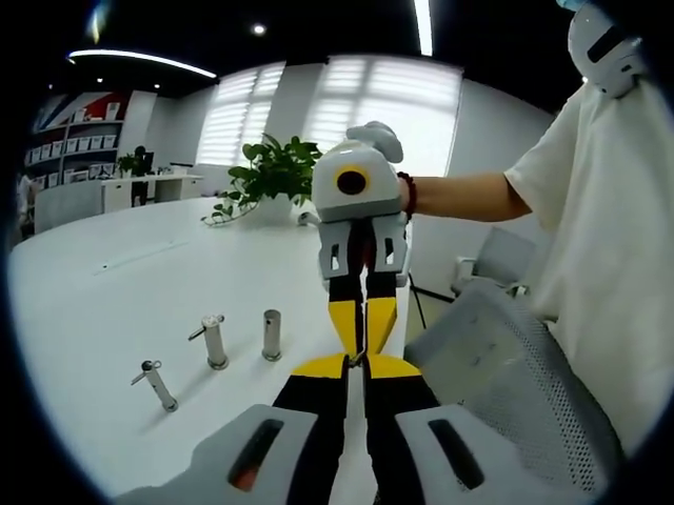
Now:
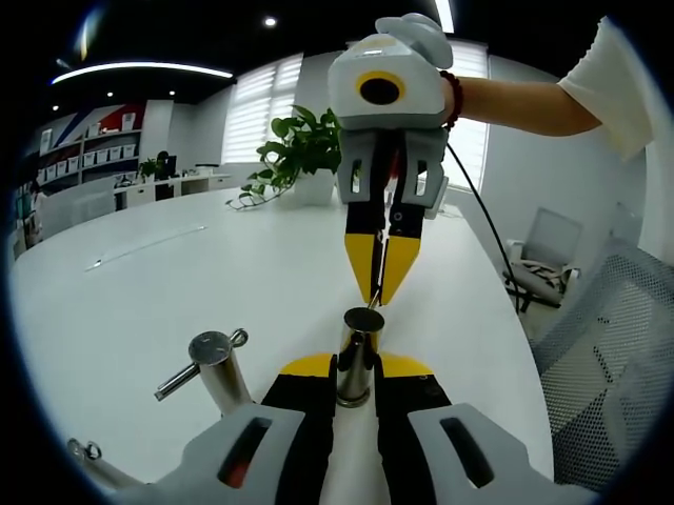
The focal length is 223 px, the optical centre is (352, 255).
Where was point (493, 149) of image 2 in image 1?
[454, 170]
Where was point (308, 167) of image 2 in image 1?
[270, 193]
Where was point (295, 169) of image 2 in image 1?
[259, 194]
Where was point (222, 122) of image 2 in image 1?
[201, 121]
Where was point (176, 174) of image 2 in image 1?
[152, 171]
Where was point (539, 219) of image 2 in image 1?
[492, 237]
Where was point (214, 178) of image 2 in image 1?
[187, 179]
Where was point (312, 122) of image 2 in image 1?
[277, 149]
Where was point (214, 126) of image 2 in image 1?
[192, 125]
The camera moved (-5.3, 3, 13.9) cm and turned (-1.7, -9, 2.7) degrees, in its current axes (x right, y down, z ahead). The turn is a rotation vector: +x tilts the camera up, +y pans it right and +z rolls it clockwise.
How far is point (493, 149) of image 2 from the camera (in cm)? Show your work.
Same point in image 1: (454, 170)
Lens distortion: too large to triangulate
Estimated depth ≈ 169.0 cm
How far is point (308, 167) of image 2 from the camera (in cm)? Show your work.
Same point in image 1: (270, 193)
Lens distortion: too large to triangulate
Estimated depth ≈ 64.2 cm
